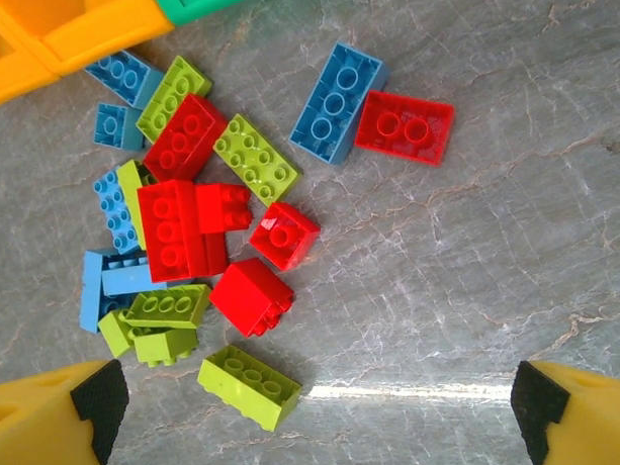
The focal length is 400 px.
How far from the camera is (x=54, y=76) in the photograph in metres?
0.316

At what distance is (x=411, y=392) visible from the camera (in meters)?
0.244

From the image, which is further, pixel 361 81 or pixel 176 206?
pixel 176 206

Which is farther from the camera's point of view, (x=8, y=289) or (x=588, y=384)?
(x=8, y=289)

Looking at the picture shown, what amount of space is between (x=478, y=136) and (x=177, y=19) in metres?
0.207

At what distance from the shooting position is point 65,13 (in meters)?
0.315

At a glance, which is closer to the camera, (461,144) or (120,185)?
(461,144)

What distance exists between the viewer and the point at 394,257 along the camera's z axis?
0.797ft

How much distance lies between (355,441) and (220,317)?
0.128 metres

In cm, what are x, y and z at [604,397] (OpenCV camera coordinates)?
(5.3, 3.0, 7.0)

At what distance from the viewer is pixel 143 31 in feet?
0.896

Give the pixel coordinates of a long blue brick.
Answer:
(338, 103)

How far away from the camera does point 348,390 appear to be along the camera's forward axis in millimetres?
261

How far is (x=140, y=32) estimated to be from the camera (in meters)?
0.274

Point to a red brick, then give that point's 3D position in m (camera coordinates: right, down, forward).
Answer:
[406, 127], at (0.052, -0.057, 0.214)

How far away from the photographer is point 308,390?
0.894ft

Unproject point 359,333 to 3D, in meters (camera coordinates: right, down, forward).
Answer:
(0.032, 0.065, 0.255)

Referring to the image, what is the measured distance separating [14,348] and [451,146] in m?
0.455

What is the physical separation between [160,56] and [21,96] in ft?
0.573
